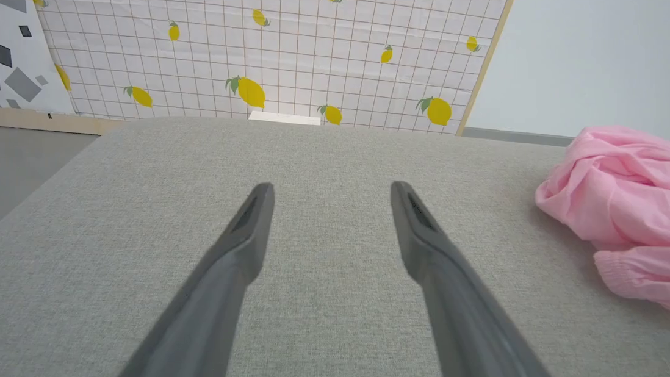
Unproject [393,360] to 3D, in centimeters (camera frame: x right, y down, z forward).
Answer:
(3.4, 10.2, 18.4)

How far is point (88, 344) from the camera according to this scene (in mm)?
170

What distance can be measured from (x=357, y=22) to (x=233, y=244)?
0.784m

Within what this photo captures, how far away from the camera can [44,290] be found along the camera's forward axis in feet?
0.626

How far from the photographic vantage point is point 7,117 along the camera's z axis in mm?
831

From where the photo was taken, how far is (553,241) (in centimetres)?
27.6

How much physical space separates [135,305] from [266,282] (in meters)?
0.086

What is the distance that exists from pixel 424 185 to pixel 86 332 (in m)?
0.297

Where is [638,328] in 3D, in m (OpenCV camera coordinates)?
(0.218, 0.101, 0.220)

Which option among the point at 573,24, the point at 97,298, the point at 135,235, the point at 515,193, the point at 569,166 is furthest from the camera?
the point at 573,24

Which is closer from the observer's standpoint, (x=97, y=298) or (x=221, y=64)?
(x=97, y=298)

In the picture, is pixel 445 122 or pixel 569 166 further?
pixel 445 122

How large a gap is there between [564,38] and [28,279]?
51.41 inches

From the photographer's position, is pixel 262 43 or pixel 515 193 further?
pixel 262 43

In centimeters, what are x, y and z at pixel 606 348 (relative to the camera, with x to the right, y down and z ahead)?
(18.0, 10.7, 20.6)

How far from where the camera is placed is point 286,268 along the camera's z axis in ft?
0.735

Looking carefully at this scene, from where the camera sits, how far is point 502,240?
26.9 centimetres

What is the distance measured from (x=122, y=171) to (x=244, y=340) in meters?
0.228

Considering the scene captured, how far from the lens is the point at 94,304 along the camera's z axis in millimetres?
189

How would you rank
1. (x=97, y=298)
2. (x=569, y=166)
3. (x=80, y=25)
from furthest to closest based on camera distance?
(x=80, y=25), (x=569, y=166), (x=97, y=298)

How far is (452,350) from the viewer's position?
0.067 m

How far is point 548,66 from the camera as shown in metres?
0.986

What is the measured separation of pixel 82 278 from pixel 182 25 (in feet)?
2.386
